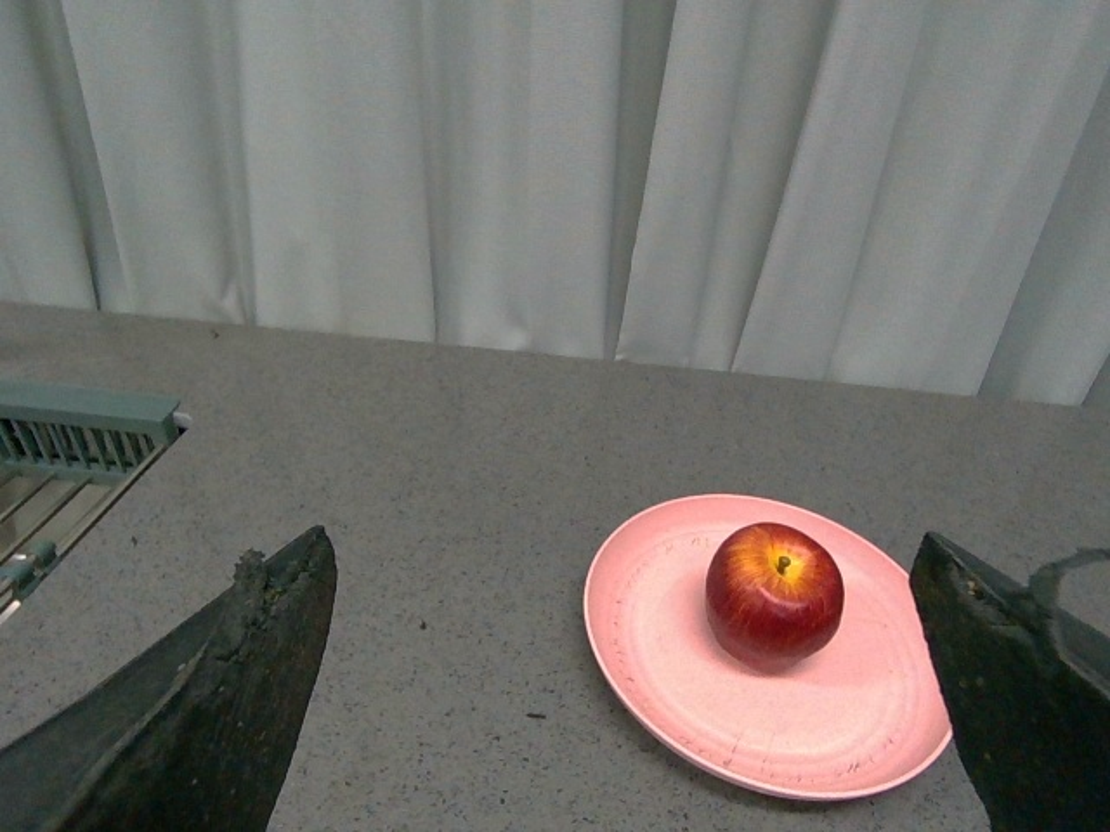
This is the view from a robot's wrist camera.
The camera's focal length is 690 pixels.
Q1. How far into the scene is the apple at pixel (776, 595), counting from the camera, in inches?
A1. approximately 15.0 in

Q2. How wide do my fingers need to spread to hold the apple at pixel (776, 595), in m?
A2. approximately 0.080 m

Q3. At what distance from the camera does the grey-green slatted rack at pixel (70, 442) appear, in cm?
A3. approximately 65.2 cm

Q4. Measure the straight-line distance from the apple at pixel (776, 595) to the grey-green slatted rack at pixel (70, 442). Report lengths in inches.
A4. approximately 25.5 in

